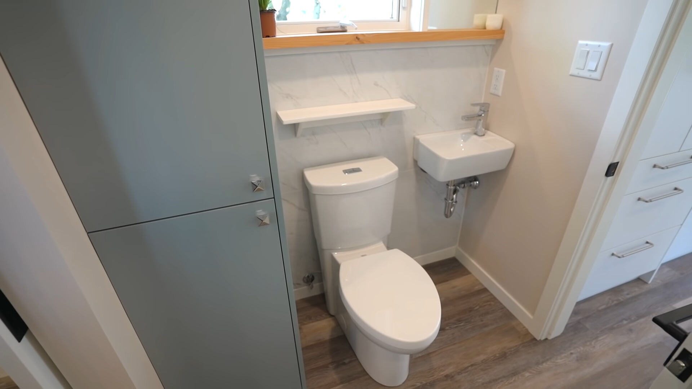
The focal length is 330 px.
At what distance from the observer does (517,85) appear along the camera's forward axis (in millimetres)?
1430

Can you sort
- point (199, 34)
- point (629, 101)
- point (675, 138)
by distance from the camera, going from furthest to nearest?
point (675, 138)
point (629, 101)
point (199, 34)

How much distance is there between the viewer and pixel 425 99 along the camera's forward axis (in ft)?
4.98

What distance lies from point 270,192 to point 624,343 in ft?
5.82

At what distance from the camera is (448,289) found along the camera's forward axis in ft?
6.15

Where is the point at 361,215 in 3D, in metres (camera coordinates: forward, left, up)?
(1.39, -0.07, -0.09)

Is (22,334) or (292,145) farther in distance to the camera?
(292,145)

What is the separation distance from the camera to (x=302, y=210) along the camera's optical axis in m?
1.56

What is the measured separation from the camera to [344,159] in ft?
4.96

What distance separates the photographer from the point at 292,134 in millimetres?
1376

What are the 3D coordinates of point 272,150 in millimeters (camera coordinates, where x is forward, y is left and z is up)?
(842, 186, 113)

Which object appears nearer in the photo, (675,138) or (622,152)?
(622,152)

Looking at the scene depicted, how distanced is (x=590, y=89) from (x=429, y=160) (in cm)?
62

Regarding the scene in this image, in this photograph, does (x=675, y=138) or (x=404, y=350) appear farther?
(x=675, y=138)

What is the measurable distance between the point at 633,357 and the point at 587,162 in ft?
3.19

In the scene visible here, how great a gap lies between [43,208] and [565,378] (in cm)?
186

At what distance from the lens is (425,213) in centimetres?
185

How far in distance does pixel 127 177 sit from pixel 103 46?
0.27m

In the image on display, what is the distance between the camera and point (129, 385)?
0.88m

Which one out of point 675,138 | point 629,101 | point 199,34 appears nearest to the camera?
point 199,34

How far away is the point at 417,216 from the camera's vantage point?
1.84 meters

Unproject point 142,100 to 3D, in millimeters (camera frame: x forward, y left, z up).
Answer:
(696, 428, 198)

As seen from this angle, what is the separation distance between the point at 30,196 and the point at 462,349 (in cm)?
162
